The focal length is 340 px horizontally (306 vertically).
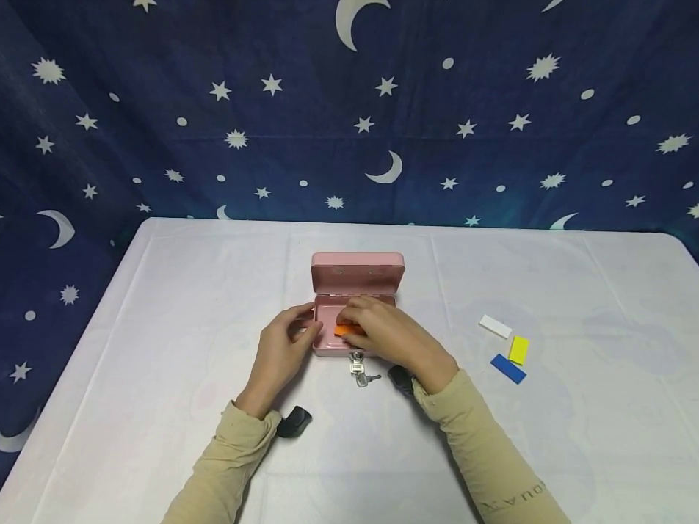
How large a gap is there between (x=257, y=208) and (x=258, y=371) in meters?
0.34

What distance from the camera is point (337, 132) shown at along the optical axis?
0.51 m

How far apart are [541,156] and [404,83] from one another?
0.26 metres

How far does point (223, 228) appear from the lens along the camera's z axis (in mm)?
647

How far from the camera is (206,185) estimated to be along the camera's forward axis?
584 millimetres

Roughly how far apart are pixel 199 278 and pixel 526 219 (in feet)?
1.98

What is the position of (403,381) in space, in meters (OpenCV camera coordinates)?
(0.067, 0.170, 0.445)

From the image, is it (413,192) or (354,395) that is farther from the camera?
(413,192)

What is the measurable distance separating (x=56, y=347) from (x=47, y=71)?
1.366 ft

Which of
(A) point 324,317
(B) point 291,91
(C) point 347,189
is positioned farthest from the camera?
(C) point 347,189

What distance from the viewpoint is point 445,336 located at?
21.04 inches

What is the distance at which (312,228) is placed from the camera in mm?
657

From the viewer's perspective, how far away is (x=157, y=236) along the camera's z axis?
622 mm

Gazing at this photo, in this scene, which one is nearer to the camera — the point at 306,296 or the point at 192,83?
the point at 192,83

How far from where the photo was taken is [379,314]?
436 mm

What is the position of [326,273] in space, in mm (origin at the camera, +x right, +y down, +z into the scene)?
(-36, 19, 529)

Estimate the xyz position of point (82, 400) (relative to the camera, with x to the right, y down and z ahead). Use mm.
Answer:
(-375, 216, 450)

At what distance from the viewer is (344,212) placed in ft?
2.12

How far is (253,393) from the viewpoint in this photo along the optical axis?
0.40 m

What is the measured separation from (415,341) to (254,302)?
0.28 m

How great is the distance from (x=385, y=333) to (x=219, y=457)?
237 millimetres

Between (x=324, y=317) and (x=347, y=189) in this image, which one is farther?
(x=347, y=189)

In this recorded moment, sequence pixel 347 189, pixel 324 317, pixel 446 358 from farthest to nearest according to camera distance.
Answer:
pixel 347 189 → pixel 324 317 → pixel 446 358
